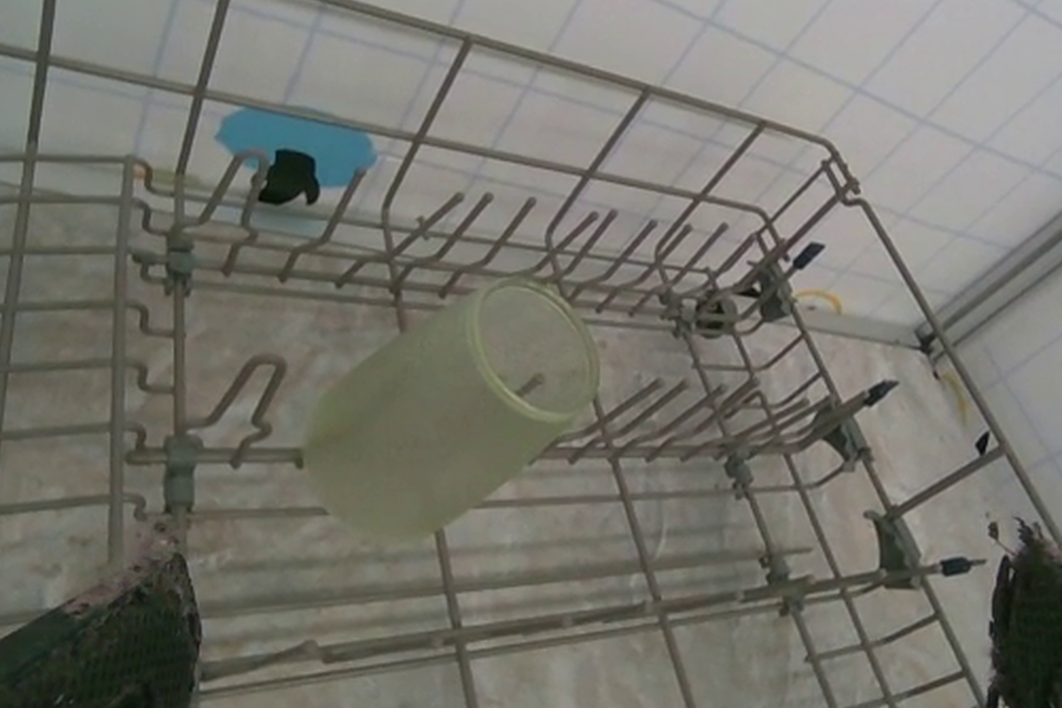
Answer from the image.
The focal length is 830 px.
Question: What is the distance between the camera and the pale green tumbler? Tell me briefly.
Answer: About 294 mm.

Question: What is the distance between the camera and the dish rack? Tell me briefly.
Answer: About 404 mm.

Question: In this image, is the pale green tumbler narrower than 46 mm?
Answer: No.

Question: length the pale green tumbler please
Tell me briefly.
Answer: My estimate is 128 mm.

